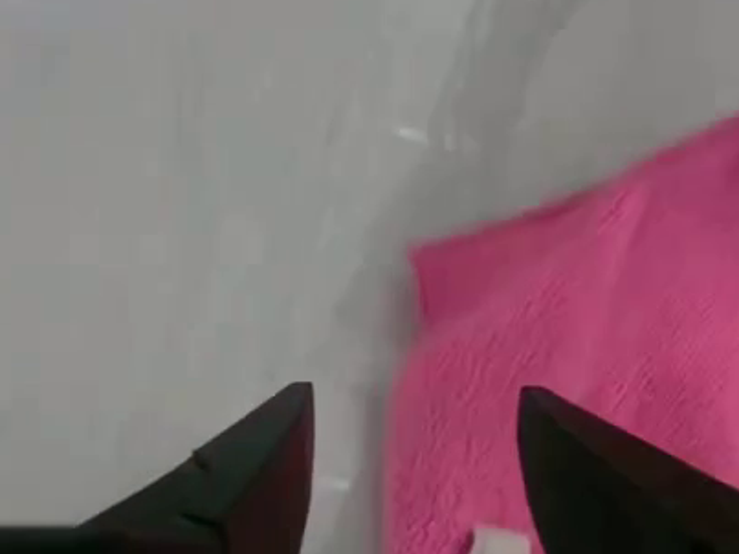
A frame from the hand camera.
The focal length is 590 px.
fingertip distance (the small bright pink looped-pile towel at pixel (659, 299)): 15 cm
